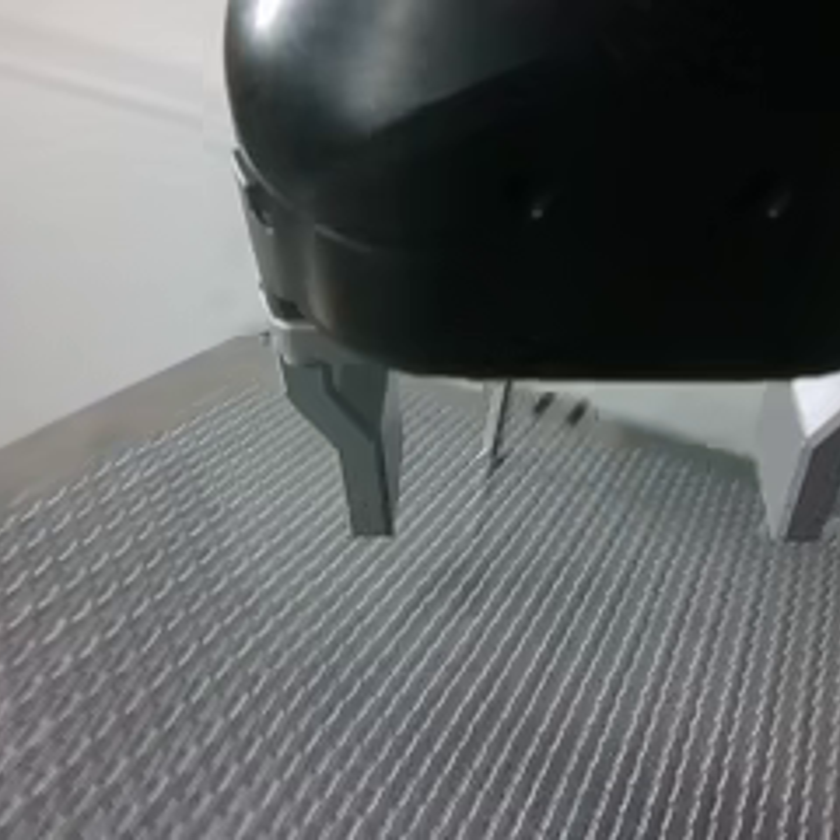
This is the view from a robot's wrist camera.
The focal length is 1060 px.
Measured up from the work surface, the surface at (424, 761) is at 0.0 centimetres.
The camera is 34.5 centimetres above the work surface.
